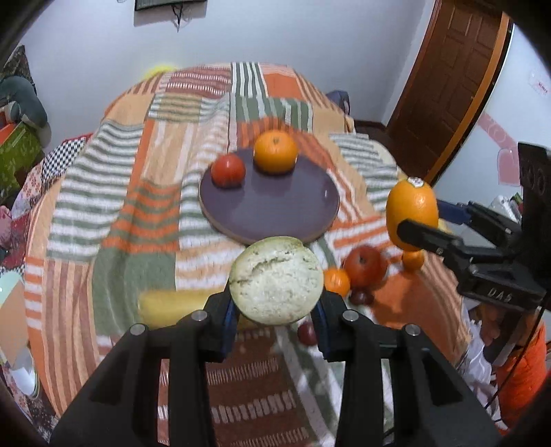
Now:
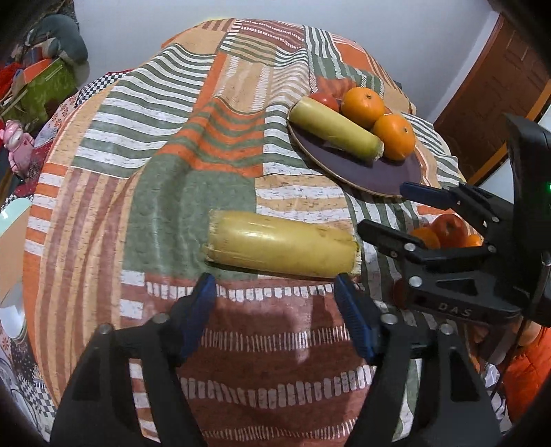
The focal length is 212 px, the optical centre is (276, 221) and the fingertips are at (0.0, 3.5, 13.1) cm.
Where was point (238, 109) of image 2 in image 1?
[162, 183]
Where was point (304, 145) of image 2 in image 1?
[212, 212]
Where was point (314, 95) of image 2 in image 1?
[224, 155]
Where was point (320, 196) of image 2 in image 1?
[226, 259]
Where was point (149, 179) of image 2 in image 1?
[99, 270]
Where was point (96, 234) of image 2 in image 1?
[75, 311]
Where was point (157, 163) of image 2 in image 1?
[102, 255]
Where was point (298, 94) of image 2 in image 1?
[213, 154]
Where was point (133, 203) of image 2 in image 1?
[92, 289]
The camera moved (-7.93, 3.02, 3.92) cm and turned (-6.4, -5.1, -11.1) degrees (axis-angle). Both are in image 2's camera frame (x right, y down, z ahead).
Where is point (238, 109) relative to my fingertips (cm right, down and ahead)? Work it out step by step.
Match in image 1: (162, 183)
Lens distortion: too large to triangulate
Depth ≈ 24.7 cm
Right of the camera ≈ -5.0 cm
Down from the camera ≈ -14.8 cm
Offset = (right, down, depth) - fingertips = (-5.0, -14.8, 24.7) - (0.0, 3.5, 13.1) = (-5.0, -18.3, 11.6) cm
Between the fingers? no
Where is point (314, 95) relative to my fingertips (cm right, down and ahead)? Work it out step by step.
Match in image 1: (224, 155)
Lens distortion: too large to triangulate
Depth ≈ 22.6 cm
Right of the camera ≈ 4.7 cm
Down from the camera ≈ -15.6 cm
Offset = (right, down, depth) - fingertips = (4.7, -15.6, 22.6) - (0.0, 3.5, 13.1) = (4.7, -19.1, 9.5) cm
Between the fingers? no
